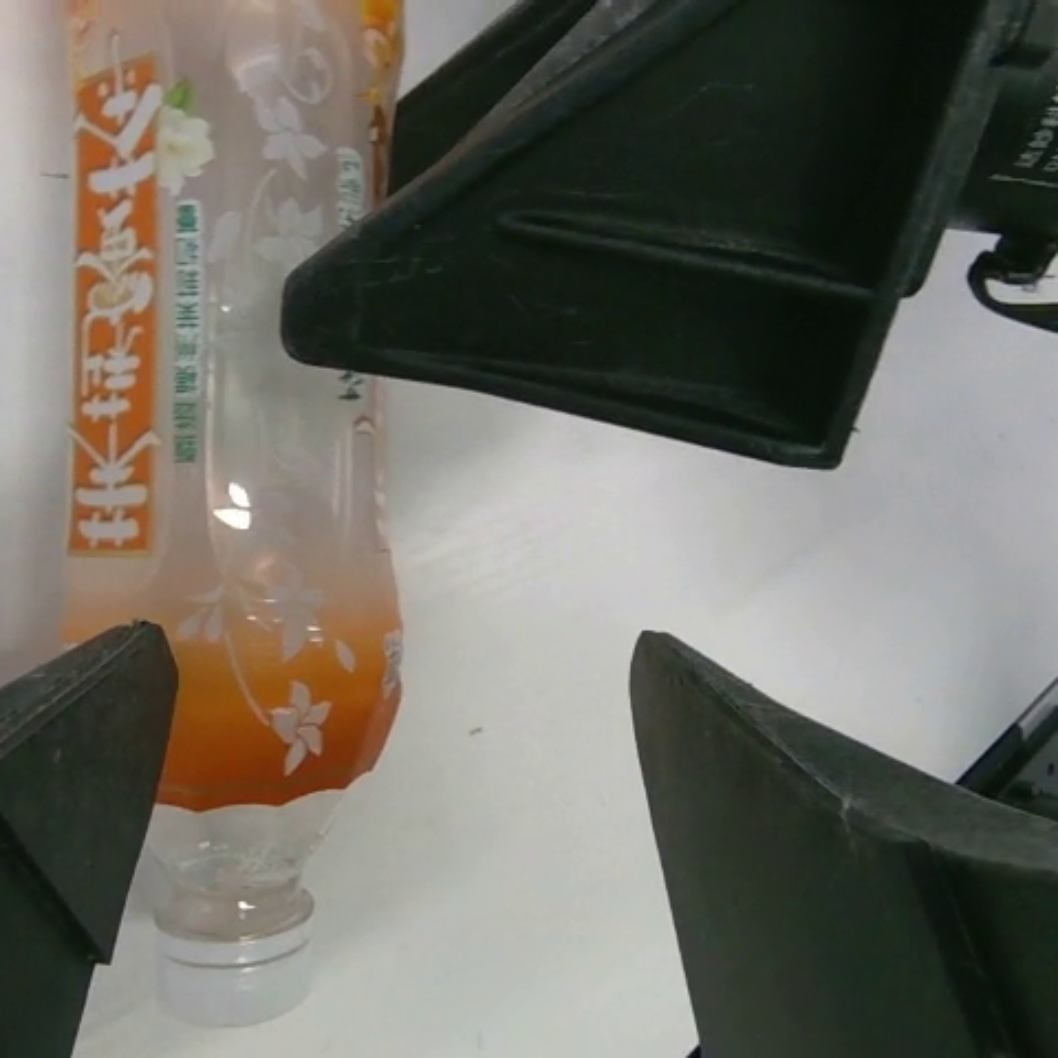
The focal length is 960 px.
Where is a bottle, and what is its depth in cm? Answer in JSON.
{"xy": [236, 89], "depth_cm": 16.3}
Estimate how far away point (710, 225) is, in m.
0.129
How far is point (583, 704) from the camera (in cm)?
29.0
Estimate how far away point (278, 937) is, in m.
0.179
